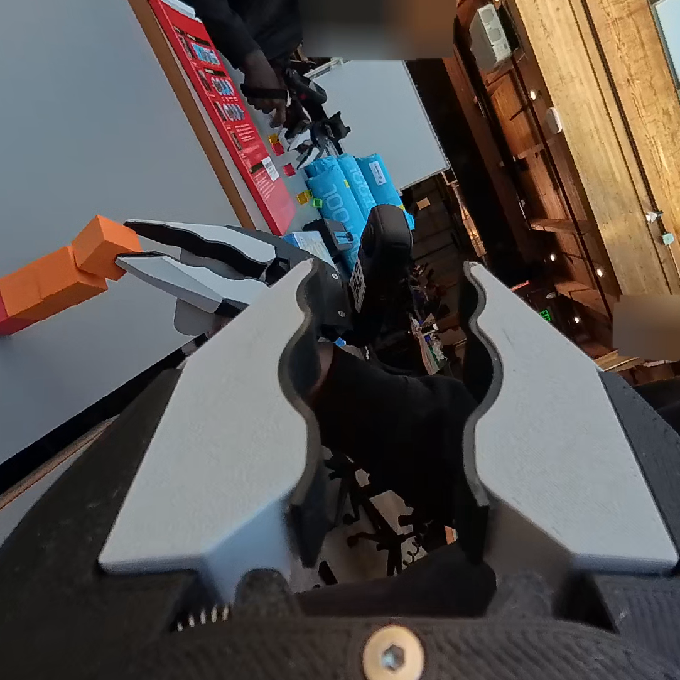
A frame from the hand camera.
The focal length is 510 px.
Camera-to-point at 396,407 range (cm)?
The camera is separated from the point at 396,407 by 45.9 cm.
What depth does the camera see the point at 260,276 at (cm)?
Seen from the camera, the point at 260,276 lies at a depth of 38.5 cm.
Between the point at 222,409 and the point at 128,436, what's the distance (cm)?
Measured in 3D, the distance from the point at 222,409 to the point at 128,436 is 1.4 cm.
